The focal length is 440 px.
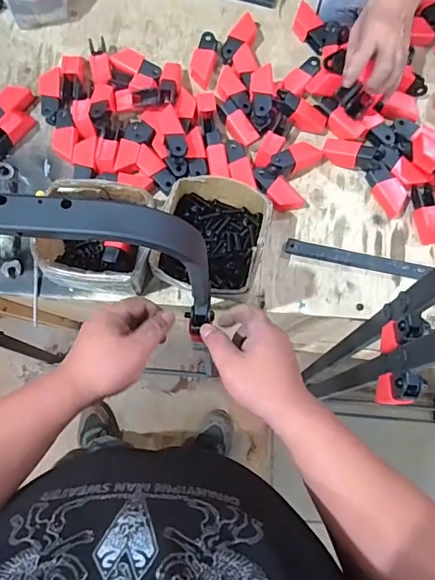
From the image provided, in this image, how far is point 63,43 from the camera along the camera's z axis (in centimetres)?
73.6

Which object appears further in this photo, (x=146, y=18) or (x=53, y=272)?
(x=146, y=18)

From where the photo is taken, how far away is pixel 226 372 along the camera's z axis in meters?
0.437

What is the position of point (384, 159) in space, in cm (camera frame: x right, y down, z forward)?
(25.5, -20.1, 68.3)

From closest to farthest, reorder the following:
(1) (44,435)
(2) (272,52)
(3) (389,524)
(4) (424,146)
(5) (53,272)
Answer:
(3) (389,524)
(1) (44,435)
(5) (53,272)
(4) (424,146)
(2) (272,52)

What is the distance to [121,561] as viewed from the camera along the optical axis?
266 mm

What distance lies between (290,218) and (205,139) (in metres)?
0.179

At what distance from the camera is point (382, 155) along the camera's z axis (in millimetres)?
674

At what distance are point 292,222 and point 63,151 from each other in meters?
0.367

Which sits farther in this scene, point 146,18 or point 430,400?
point 430,400

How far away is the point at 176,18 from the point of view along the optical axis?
29.62 inches

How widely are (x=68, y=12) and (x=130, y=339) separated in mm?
624

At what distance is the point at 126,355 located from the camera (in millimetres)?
420

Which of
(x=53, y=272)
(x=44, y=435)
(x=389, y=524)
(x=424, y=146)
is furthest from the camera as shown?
(x=424, y=146)

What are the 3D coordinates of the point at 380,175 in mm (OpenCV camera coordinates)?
(247, -174, 678)

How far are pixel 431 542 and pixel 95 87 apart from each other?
707mm

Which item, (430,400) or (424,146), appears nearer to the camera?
(424,146)

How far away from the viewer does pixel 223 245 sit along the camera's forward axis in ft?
2.105

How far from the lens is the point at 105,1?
29.66 inches

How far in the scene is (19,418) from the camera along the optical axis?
14.62 inches

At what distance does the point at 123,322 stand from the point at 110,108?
1.308 ft

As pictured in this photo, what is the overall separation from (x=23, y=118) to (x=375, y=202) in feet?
1.842

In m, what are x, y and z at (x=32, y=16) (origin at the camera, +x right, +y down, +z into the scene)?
(-0.304, -0.451, 0.712)
